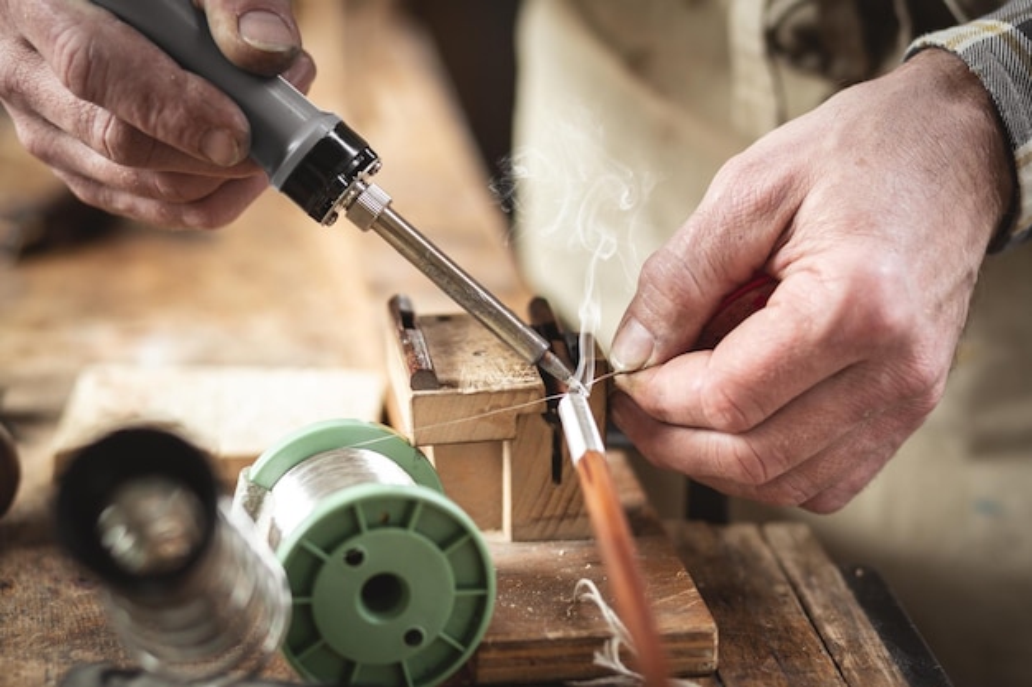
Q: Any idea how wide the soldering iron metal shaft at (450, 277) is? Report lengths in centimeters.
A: 0.8 cm
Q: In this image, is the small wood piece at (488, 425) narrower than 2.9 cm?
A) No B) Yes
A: A) No
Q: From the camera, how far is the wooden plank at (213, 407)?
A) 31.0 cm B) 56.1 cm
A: B) 56.1 cm
